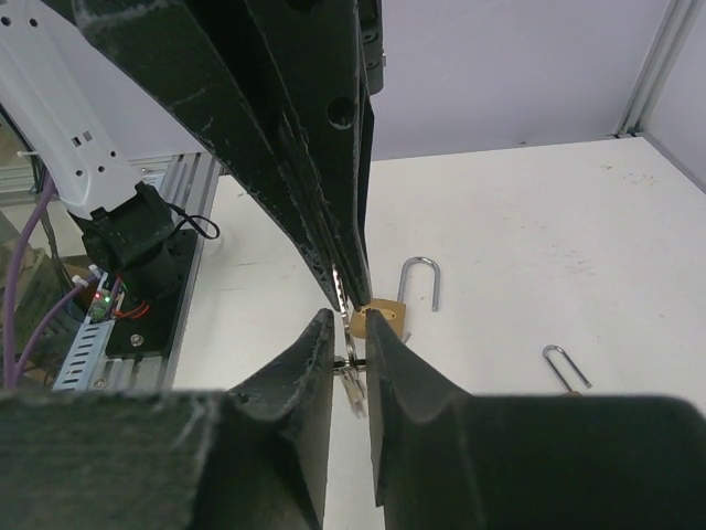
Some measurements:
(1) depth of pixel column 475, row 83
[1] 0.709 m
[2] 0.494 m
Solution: [1] 0.709 m
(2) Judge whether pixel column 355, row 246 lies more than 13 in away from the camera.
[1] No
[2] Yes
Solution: [1] No
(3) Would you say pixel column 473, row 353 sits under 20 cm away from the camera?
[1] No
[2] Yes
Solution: [1] No
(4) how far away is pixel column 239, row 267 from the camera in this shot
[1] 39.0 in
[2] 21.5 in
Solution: [2] 21.5 in
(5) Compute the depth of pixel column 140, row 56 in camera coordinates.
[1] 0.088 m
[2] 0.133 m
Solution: [1] 0.088 m
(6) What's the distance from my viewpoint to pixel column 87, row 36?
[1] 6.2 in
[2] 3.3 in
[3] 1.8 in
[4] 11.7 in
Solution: [2] 3.3 in
